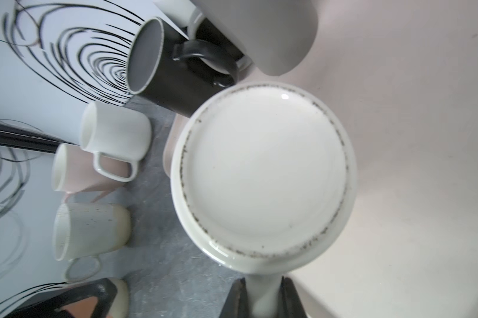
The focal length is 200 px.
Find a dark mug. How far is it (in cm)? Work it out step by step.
Location: (169, 76)
Edge pixels: (163, 106), (195, 39)
Apparent size = √((195 − 163)² + (106 − 39)²) = 74 px
Real size ≈ 7.9 cm
Distance from the camera = focal length × real size / apparent size = 200 × 7.9 / 74 = 21.4 cm
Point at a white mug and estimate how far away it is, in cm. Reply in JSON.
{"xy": [116, 132], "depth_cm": 33.2}
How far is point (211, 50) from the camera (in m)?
0.189
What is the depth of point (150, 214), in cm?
35.7
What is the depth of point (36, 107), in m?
0.524
